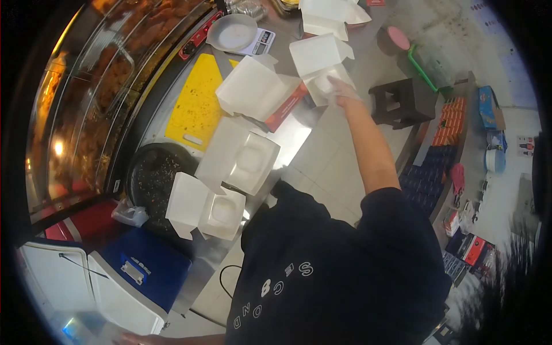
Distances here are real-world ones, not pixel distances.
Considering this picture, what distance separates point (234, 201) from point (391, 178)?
19.69 inches

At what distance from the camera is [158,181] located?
56.7 cm

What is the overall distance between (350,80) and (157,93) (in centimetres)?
72.8

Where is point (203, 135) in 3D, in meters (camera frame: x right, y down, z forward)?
(-0.255, -0.145, 0.568)

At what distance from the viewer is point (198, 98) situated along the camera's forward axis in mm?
540

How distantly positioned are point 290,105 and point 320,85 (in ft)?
0.437

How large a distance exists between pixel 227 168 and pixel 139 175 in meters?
0.398

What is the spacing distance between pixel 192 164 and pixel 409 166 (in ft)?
5.443

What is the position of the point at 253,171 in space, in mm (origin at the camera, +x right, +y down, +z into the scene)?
(-76, -21, 591)

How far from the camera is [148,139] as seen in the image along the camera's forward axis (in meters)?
0.564

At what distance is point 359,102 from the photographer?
0.400 m

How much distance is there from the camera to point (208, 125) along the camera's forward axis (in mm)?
561

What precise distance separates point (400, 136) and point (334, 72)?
130.7 cm

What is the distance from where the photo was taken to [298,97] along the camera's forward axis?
484 mm

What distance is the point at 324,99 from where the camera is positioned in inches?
19.76

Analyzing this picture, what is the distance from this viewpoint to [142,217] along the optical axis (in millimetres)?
518

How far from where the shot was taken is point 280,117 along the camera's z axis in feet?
1.596

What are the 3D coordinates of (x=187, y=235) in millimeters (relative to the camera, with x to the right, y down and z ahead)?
(-292, 193, 508)
